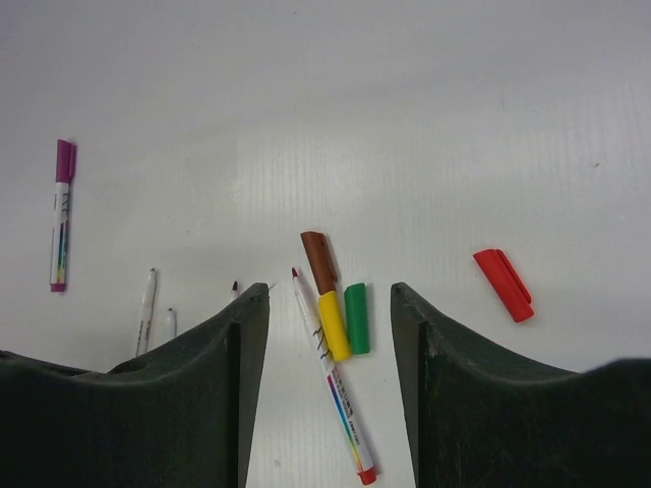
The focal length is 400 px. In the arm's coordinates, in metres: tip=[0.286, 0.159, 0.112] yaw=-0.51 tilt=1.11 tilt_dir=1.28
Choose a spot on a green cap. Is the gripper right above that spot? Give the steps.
Green cap: at (356, 292)
Going straight down, the gripper lands at: (397, 301)
Offset right in the image ≈ -0.023 m
Offset up in the image ≈ 0.006 m
Image right, in the arm's axes = (cos(yaw), sin(yaw)) = (cos(-0.51), sin(-0.51)) = (0.873, -0.488)
Image up, in the arm's axes = (-sin(yaw), cos(yaw)) = (0.488, 0.873)
Move = offset right * image right + offset up * image up = -0.023 * (0.873, -0.488) + 0.006 * (0.488, 0.873) = (-0.017, 0.016) m
New position = tip + move = (0.286, 0.159) + (-0.017, 0.016) = (0.269, 0.175) m
Length of the move = sqrt((-0.017)^2 + 0.016^2) = 0.023 m
Lined up (within 0.02 m)? 0.023 >= 0.02, so no
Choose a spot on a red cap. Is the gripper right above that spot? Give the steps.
Red cap: at (493, 263)
Going straight down, the gripper lands at: (397, 301)
Offset right in the image ≈ 0.055 m
Offset up in the image ≈ 0.018 m
Image right, in the arm's axes = (cos(yaw), sin(yaw)) = (cos(-0.51), sin(-0.51)) = (0.873, -0.488)
Image up, in the arm's axes = (-sin(yaw), cos(yaw)) = (0.488, 0.873)
Move = offset right * image right + offset up * image up = 0.055 * (0.873, -0.488) + 0.018 * (0.488, 0.873) = (0.057, -0.011) m
New position = tip + move = (0.286, 0.159) + (0.057, -0.011) = (0.343, 0.148) m
Length of the move = sqrt(0.057^2 + (-0.011)^2) = 0.058 m
Lined up (within 0.02 m)? 0.058 >= 0.02, so no
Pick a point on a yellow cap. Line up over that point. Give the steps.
Yellow cap: at (329, 304)
Going straight down, the gripper lands at: (397, 301)
Offset right in the image ≈ -0.040 m
Offset up in the image ≈ -0.002 m
Image right, in the arm's axes = (cos(yaw), sin(yaw)) = (cos(-0.51), sin(-0.51)) = (0.873, -0.488)
Image up, in the arm's axes = (-sin(yaw), cos(yaw)) = (0.488, 0.873)
Move = offset right * image right + offset up * image up = -0.040 * (0.873, -0.488) + (-0.002) * (0.488, 0.873) = (-0.036, 0.018) m
New position = tip + move = (0.286, 0.159) + (-0.036, 0.018) = (0.250, 0.177) m
Length of the move = sqrt((-0.036)^2 + 0.018^2) = 0.040 m
Lined up already (within 0.02 m)? 0.040 >= 0.02, so no
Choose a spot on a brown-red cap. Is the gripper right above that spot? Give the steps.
Brown-red cap: at (315, 244)
Going straight down, the gripper lands at: (397, 301)
Offset right in the image ≈ -0.049 m
Offset up in the image ≈ 0.036 m
Image right, in the arm's axes = (cos(yaw), sin(yaw)) = (cos(-0.51), sin(-0.51)) = (0.873, -0.488)
Image up, in the arm's axes = (-sin(yaw), cos(yaw)) = (0.488, 0.873)
Move = offset right * image right + offset up * image up = -0.049 * (0.873, -0.488) + 0.036 * (0.488, 0.873) = (-0.025, 0.055) m
New position = tip + move = (0.286, 0.159) + (-0.025, 0.055) = (0.261, 0.214) m
Length of the move = sqrt((-0.025)^2 + 0.055^2) = 0.060 m
Lined up (within 0.02 m)? 0.060 >= 0.02, so no
